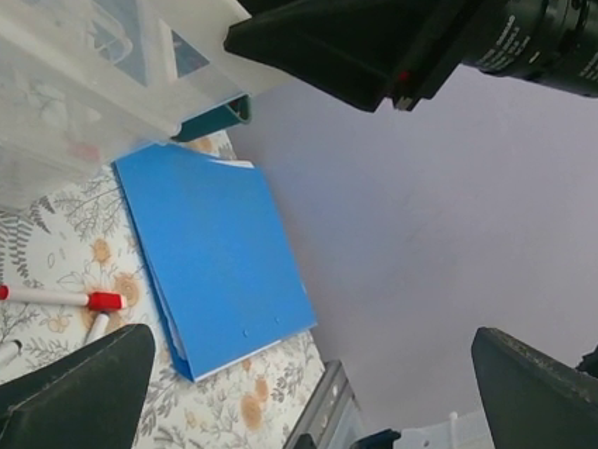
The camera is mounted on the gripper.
Question: How far is the spot at pixel (432,251) to the spot at pixel (445,375)?
1: 19 centimeters
2: 10 centimeters
Answer: 1

Question: How far is the spot at pixel (262,104) to the spot at pixel (459,125)?
1: 13 centimeters
2: 19 centimeters
3: 27 centimeters
4: 9 centimeters
Answer: 3

Question: How far is the spot at pixel (531,244) to the spot at pixel (170,165)?
1: 90 centimeters
2: 47 centimeters
Answer: 2

